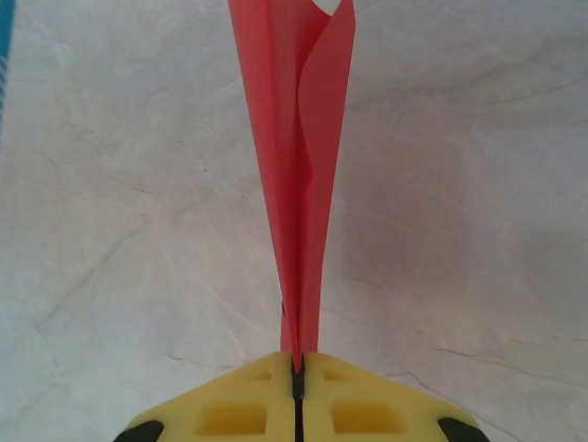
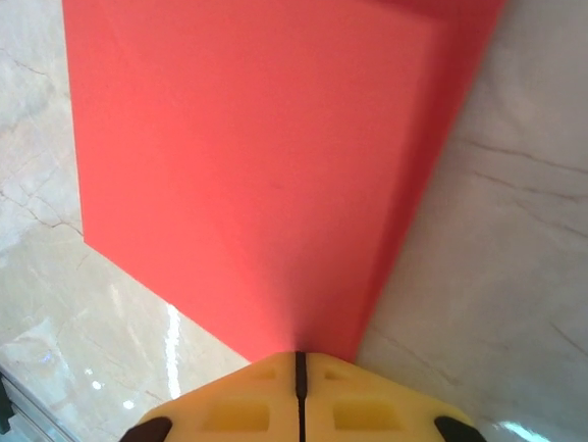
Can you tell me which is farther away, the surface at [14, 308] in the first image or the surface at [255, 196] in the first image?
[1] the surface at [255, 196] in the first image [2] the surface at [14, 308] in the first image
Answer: [2] the surface at [14, 308] in the first image
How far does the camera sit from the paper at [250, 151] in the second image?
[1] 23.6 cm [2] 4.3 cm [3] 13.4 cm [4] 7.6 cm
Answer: [4] 7.6 cm
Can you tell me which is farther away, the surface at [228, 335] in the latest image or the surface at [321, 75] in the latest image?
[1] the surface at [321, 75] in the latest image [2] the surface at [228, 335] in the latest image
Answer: [2] the surface at [228, 335] in the latest image
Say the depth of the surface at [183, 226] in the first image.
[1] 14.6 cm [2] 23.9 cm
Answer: [2] 23.9 cm
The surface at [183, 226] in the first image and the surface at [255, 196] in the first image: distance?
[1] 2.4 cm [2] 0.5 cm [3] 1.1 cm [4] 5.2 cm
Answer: [4] 5.2 cm
